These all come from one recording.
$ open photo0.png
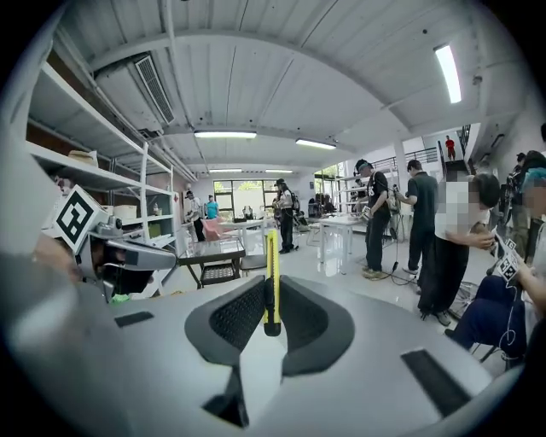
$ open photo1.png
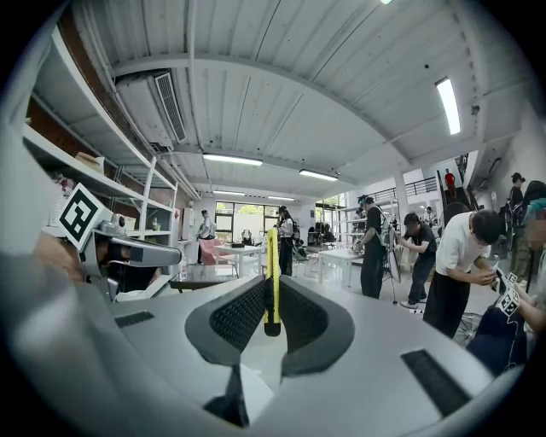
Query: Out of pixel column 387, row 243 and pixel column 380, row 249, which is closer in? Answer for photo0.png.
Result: Pixel column 380, row 249 is closer.
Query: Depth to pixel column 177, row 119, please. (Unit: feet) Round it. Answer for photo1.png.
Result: Estimated at 4 ft.
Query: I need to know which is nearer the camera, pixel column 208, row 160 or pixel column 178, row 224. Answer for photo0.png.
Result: Pretty sure it's pixel column 178, row 224.
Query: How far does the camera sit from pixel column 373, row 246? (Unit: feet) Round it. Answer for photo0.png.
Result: Around 5 ft.
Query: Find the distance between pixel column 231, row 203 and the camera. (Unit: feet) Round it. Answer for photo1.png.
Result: The depth is 15 ft.
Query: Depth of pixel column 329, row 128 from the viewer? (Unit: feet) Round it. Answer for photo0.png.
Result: Roughly 9 ft.
